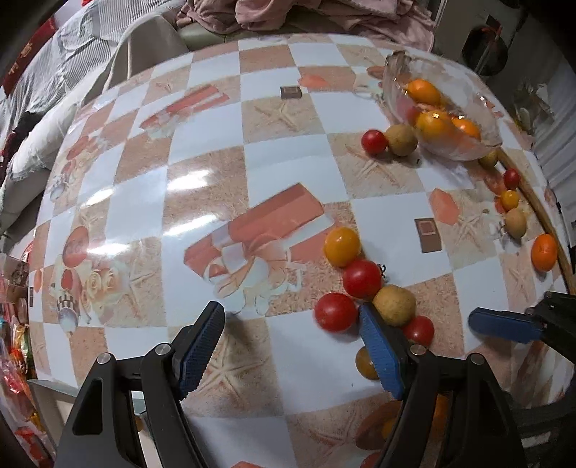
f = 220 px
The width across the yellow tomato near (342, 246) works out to 2.2 centimetres.
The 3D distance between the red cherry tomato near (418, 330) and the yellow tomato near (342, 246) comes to 6.5 centimetres.
